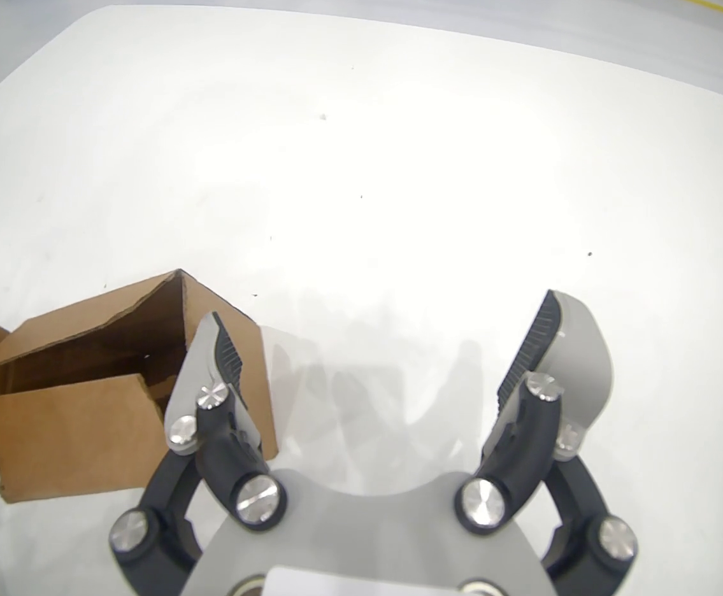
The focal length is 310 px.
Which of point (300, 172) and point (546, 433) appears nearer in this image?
point (546, 433)

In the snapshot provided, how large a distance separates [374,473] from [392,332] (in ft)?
0.269

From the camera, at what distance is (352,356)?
19.3cm

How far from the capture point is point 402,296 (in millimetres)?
207

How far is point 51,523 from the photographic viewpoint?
0.164 metres

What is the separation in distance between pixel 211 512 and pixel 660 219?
362mm

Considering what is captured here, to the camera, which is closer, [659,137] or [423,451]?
[423,451]

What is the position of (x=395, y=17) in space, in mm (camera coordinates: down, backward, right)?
(-1603, -1664, 199)

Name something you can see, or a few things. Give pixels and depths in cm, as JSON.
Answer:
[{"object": "table", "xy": [395, 163], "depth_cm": 25.7}]

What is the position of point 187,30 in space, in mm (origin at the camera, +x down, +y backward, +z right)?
(-355, -381, -231)

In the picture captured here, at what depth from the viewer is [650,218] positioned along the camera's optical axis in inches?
8.68

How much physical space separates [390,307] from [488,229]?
9.6 cm

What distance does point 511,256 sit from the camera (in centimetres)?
21.5

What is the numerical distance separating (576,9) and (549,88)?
2210 mm

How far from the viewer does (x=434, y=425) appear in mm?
174

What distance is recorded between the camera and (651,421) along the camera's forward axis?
6.51 inches

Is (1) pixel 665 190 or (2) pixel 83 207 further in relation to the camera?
(2) pixel 83 207

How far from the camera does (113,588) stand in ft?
0.491
